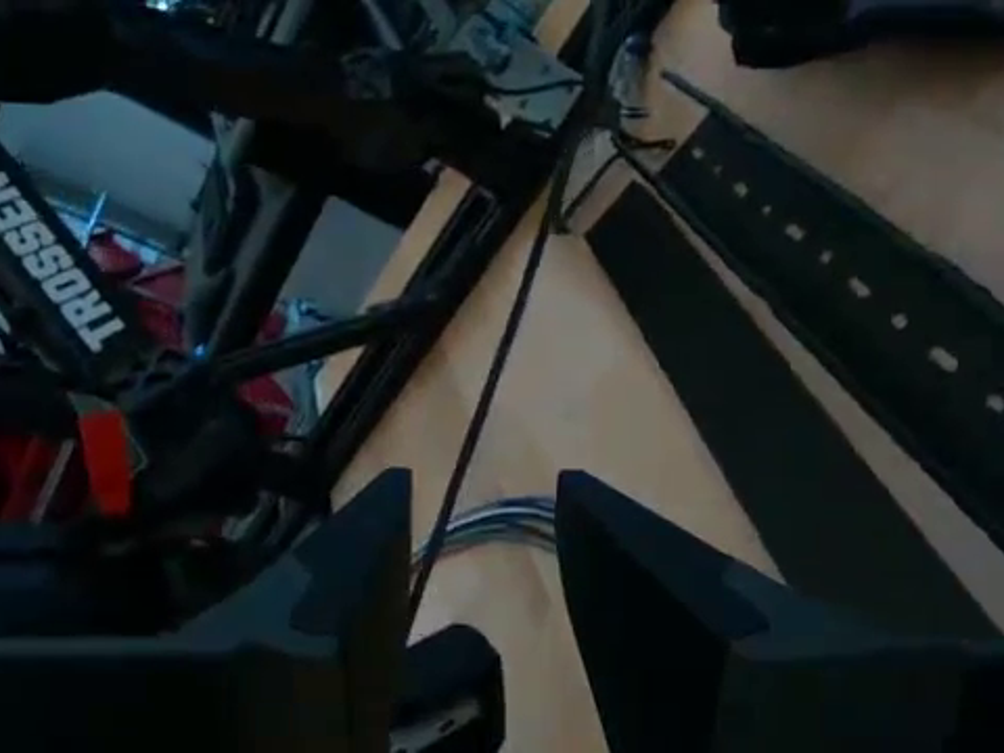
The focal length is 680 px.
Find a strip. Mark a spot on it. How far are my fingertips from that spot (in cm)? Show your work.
Where the fingertips would meet: at (494, 495), depth ≈ 10.9 cm
Strip: at (856, 561), depth ≈ 26.1 cm
Ahead = object depth − fingertip depth = 26.1 − 10.9 = 15.2 cm
Right of the fingertips ≈ 15.7 cm
Down from the fingertips ≈ 5.2 cm
Straight-line distance = √(ahead² + right² + down²) = √(15.2² + 15.7² + 5.2²) = 22.5 cm
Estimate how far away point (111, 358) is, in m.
0.32
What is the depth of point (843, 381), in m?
0.28
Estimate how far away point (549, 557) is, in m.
0.40
